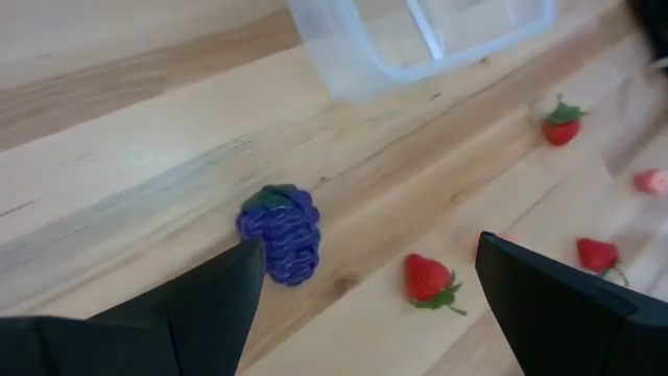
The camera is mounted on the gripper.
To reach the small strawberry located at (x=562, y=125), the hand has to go right.
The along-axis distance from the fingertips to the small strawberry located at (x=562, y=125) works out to 9.4 in.
